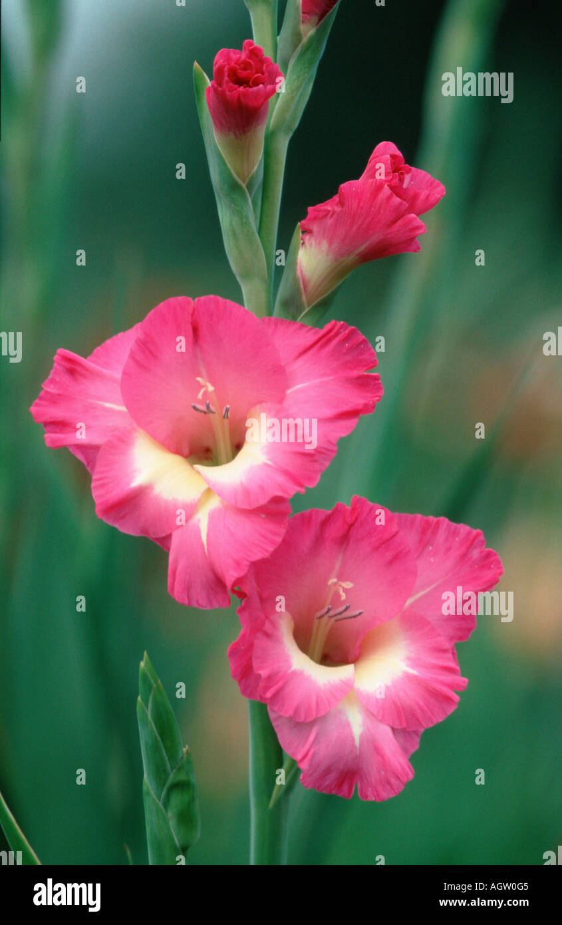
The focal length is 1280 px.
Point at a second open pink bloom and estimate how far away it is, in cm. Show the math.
Position in the image: (358, 639)
Edges: (317, 789), (395, 514)
Apparent size = sqrt((395 - 317)^2 + (789 - 514)^2) = 286 px
Physical size ≈ 7.8 cm
Depth = focal length * physical size / apparent size = 1280 * 7.8 / 286 = 34.9 cm
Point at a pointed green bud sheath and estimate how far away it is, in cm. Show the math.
Position in the image: (234, 210)
Edges: (193, 66), (262, 313)
Apparent size = sqrt((262 - 193)^2 + (313 - 66)^2) = 256 px
Physical size ≈ 7.3 cm
Depth = focal length * physical size / apparent size = 1280 * 7.3 / 256 = 36.5 cm
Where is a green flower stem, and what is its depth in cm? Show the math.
Position in the image: (273, 199)
Edges: (267, 313), (277, 132)
Apparent size = sqrt((277 - 267)^2 + (313 - 132)^2) = 181 px
Physical size ≈ 5.3 cm
Depth = focal length * physical size / apparent size = 1280 * 5.3 / 181 = 37.5 cm
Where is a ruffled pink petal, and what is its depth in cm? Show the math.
Position in the image: (301, 412)
Edges: (242, 505), (355, 329)
Apparent size = sqrt((355 - 242)^2 + (505 - 329)^2) = 209 px
Physical size ≈ 5.5 cm
Depth = focal length * physical size / apparent size = 1280 * 5.5 / 209 = 33.7 cm
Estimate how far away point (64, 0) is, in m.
0.45
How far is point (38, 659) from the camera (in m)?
0.45
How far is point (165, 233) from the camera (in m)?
0.46
